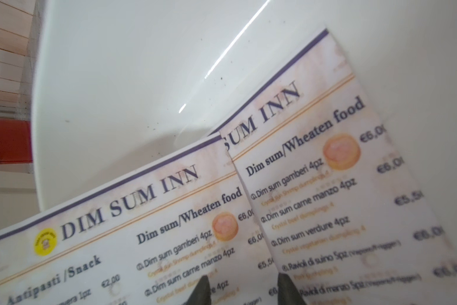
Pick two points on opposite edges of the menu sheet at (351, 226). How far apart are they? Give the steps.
Real size ~ 6.6 cm
Edge pixels: (278, 267), (419, 188)
Size in pixels = sqrt((419 - 278)**2 + (267 - 188)**2) = 162 px
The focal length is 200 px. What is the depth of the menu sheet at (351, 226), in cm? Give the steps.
Distance = focal length * real size / size in pixels = 200 * 6.6 / 162 = 8.1 cm
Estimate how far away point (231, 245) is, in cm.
10.0
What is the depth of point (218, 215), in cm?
10.2
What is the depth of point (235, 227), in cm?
10.1
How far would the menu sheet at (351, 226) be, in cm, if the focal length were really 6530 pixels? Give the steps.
Distance = focal length * real size / size in pixels = 6530 * 6.6 / 162 = 266.0 cm
